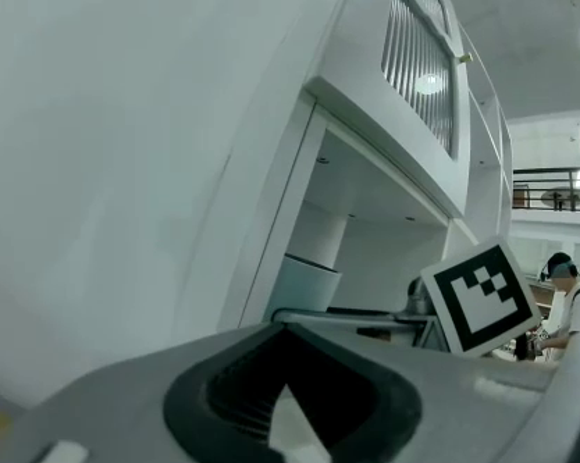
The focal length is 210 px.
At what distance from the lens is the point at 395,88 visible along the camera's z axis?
17.5 cm

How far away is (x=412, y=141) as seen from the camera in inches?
7.18

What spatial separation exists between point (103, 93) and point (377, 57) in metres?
0.373

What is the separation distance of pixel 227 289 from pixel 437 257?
0.298 meters

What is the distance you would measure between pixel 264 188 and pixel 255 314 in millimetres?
87

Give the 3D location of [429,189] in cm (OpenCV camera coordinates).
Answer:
(16.7, -4.8, 22.3)

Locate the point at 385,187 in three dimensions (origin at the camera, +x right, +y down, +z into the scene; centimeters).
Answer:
(10.8, -4.9, 22.2)

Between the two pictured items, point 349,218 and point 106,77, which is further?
point 349,218

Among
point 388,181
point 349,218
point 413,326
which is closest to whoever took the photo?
point 413,326

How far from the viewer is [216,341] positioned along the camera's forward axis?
8.5cm

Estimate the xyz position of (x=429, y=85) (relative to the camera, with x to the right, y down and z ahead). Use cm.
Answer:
(18.4, -18.7, 20.9)

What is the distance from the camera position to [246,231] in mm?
130

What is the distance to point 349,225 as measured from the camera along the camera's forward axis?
448 millimetres

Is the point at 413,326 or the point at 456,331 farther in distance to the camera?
the point at 413,326

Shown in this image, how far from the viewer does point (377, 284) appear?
35.4 centimetres

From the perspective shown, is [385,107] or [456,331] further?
[385,107]

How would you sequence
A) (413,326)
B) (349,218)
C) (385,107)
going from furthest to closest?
(349,218), (385,107), (413,326)

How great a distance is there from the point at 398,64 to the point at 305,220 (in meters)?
0.303

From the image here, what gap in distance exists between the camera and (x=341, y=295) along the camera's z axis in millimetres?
414

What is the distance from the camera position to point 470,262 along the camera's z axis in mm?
115

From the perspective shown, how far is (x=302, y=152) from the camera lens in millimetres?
142

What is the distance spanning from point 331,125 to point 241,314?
156 millimetres

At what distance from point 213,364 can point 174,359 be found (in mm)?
16
